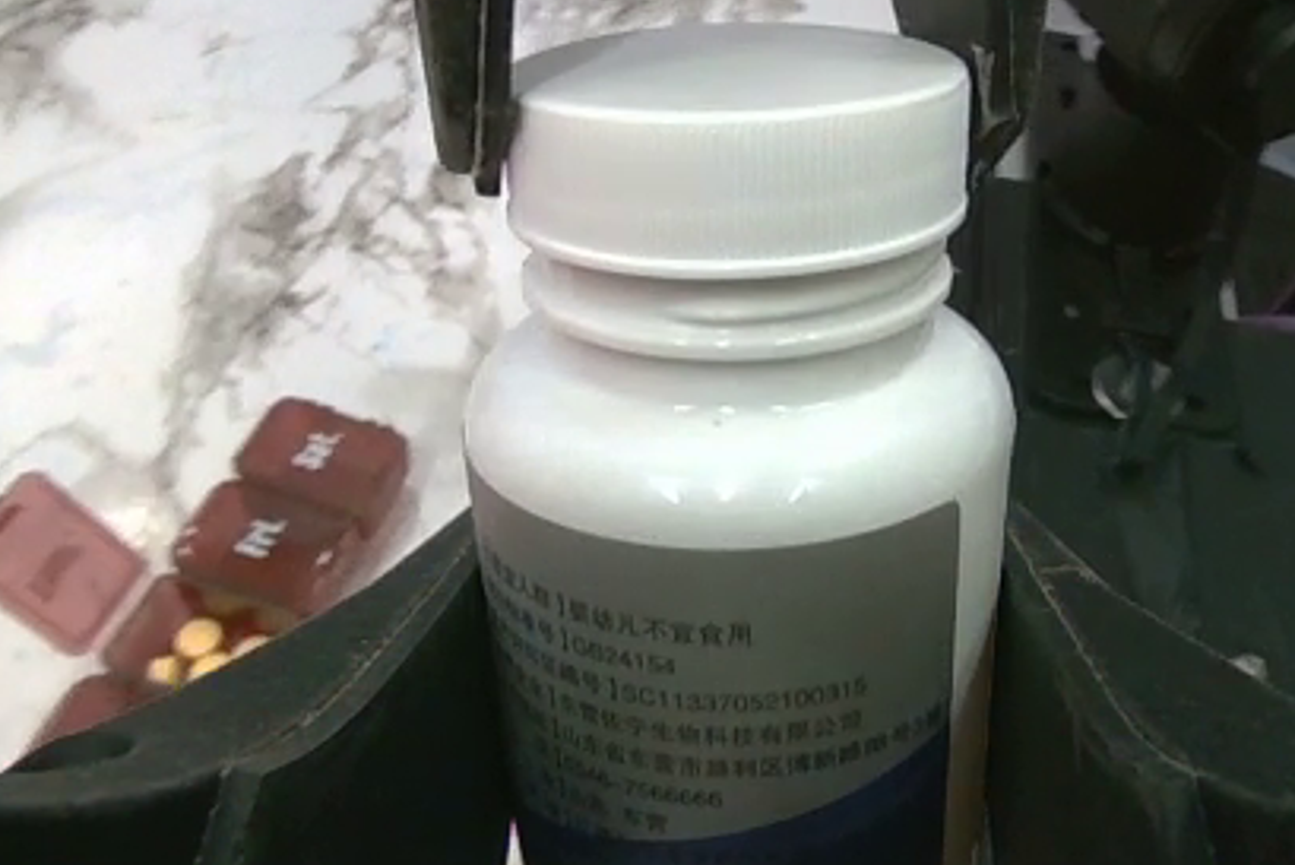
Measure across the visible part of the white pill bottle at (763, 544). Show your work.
Physical size ~ 4.5 cm
Endpoints: (482, 544), (998, 544)
Size in pixels = 998 - 482 = 516 px
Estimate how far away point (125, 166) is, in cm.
40.6
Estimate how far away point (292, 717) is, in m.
0.083
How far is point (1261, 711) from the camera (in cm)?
8.3
